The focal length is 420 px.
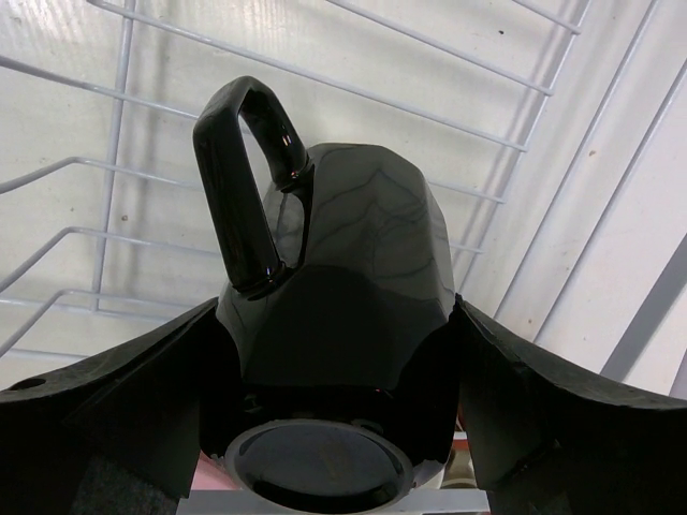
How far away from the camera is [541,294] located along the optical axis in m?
0.297

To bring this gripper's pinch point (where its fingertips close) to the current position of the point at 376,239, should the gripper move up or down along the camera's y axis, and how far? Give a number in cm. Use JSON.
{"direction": "up", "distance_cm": 2.3}

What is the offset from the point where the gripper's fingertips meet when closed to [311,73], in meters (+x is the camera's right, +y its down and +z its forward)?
(-0.014, -0.104, 0.048)

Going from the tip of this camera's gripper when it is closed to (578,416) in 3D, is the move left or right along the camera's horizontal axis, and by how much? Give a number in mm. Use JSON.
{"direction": "right", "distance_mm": 29}

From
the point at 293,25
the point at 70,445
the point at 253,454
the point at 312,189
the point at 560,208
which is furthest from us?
the point at 560,208

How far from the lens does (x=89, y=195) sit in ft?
0.653

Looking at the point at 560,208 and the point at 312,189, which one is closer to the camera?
the point at 312,189

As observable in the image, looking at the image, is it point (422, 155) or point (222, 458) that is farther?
point (422, 155)

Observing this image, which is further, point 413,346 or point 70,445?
point 413,346

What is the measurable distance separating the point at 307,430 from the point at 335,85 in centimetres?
16.2

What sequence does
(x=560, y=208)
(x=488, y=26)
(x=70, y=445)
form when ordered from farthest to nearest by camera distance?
(x=560, y=208)
(x=488, y=26)
(x=70, y=445)

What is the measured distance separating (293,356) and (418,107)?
16.5 cm

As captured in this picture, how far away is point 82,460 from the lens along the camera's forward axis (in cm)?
5.8

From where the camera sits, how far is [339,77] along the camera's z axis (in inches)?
8.04

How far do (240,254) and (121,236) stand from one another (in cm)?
13.3

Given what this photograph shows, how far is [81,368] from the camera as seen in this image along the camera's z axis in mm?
83

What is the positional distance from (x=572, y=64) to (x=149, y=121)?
22.2 cm

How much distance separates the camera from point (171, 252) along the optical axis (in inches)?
8.69

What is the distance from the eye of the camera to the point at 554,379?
0.073 m

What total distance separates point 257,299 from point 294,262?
0.015 m

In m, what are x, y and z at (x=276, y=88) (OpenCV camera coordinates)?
(-0.036, -0.079, 0.199)

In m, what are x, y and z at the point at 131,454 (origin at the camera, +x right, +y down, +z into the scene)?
(-0.035, 0.032, 0.067)

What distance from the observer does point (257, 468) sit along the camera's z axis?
0.350 ft

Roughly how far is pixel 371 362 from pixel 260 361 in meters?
0.026

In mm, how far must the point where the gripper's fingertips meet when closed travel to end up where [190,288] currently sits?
117

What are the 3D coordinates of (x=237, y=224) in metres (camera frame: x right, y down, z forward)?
(-0.030, -0.008, 0.109)

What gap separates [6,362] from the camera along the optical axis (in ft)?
0.735
